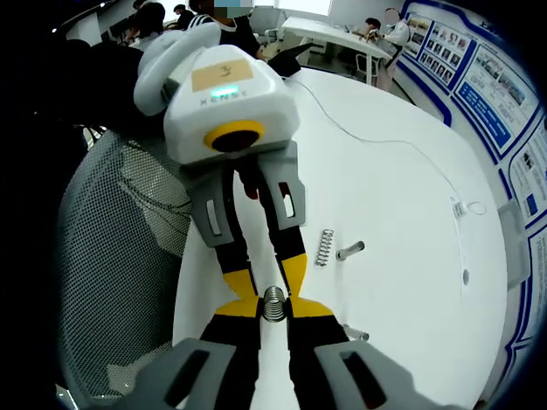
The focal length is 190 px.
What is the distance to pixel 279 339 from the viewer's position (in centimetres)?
19.0

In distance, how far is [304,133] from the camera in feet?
1.16

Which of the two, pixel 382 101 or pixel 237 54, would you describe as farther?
pixel 382 101

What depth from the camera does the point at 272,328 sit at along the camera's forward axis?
7.77 inches

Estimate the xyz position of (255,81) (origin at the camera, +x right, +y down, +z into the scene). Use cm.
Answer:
(-0.8, -5.2, 6.5)

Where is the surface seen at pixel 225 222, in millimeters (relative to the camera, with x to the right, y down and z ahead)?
(-34, 12, 127)

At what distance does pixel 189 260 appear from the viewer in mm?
229

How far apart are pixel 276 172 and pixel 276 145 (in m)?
0.02

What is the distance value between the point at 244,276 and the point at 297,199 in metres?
0.07

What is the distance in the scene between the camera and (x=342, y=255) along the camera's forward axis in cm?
23.1

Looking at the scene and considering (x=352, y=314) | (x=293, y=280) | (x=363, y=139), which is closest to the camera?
(x=293, y=280)

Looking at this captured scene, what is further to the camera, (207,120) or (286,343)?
(286,343)

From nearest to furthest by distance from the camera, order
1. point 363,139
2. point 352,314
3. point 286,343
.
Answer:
point 286,343
point 352,314
point 363,139

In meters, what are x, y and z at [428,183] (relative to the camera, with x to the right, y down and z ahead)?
(0.381, -0.058, 0.333)

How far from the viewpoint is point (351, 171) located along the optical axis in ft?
1.04

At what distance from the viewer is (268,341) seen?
189 millimetres

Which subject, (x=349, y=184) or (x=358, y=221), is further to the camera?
(x=349, y=184)

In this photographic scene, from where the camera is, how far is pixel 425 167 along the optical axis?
0.36 m

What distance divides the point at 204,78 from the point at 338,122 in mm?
393

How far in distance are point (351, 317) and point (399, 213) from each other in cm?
20.6

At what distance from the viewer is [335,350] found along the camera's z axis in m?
0.05

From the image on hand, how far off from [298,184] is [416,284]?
11.51 inches

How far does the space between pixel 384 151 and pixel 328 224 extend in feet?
0.81
